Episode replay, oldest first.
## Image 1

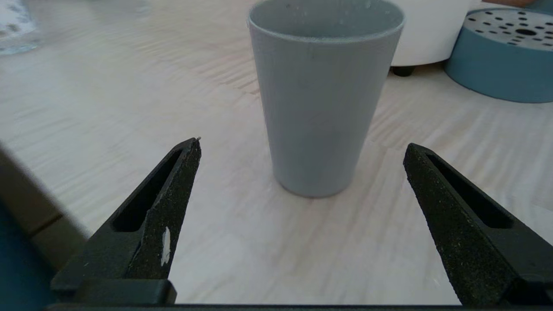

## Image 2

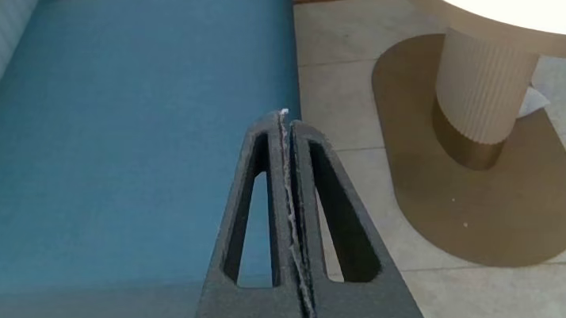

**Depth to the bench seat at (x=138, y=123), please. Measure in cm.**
About 75.5cm from the camera.

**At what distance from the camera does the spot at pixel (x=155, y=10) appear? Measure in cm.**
Estimated at 94.4cm.

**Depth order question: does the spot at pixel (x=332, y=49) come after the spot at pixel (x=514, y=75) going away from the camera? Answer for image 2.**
Yes.

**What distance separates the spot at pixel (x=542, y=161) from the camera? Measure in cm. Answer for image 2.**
Around 120.1cm.

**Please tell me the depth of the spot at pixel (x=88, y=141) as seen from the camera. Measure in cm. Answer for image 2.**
It's roughly 74.0cm from the lens.

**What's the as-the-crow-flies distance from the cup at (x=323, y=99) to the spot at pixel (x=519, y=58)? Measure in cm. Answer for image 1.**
I'd say 23.8cm.

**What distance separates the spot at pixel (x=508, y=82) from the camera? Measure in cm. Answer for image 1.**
I'd estimate 27.5cm.

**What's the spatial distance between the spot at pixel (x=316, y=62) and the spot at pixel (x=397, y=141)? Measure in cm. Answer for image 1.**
I'd say 14.7cm.

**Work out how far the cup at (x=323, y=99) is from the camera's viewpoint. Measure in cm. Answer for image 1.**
Its depth is about 14.9cm.

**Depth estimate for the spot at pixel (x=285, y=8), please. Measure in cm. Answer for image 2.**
Maybe 93.7cm.

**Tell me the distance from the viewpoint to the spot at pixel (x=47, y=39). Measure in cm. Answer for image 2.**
I'd estimate 92.3cm.

